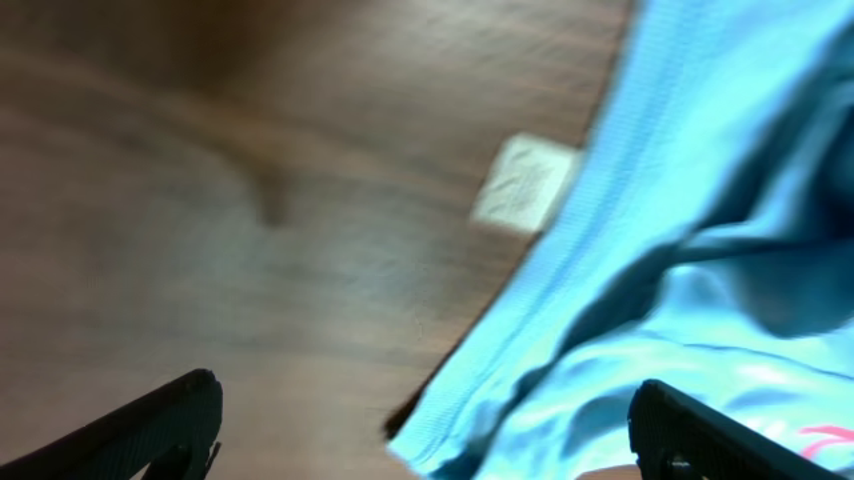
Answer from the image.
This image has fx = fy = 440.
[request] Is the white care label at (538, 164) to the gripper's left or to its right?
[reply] right
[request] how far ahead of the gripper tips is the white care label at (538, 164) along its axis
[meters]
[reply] roughly 0.05 m
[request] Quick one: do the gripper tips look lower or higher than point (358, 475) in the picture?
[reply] higher
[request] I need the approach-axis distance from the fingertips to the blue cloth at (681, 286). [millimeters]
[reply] roughly 45 mm
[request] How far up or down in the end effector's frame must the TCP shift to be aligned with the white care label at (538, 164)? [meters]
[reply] up by 0.04 m
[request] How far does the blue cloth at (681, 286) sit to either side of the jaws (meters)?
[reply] right by 0.08 m
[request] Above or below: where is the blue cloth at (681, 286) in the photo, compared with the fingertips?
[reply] above
